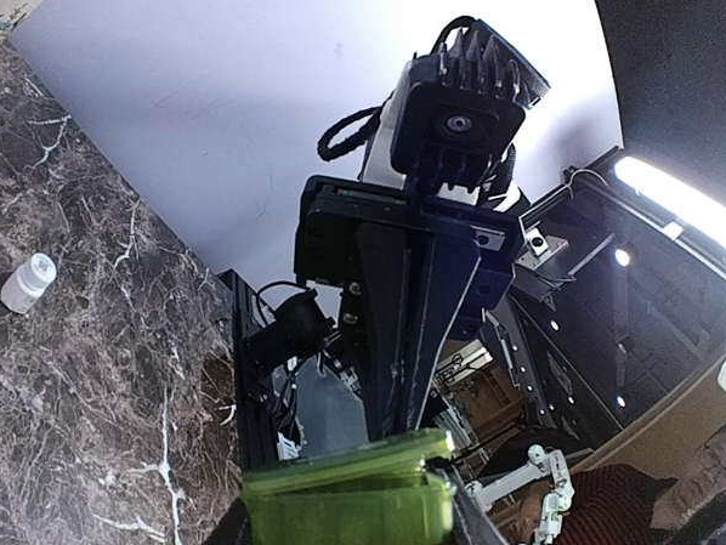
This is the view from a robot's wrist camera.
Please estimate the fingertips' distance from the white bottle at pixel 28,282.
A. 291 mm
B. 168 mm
A
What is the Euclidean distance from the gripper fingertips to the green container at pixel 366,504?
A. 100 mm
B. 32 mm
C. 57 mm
B
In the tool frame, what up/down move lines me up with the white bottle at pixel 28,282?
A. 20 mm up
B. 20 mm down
B
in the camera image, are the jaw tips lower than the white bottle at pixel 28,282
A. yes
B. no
A
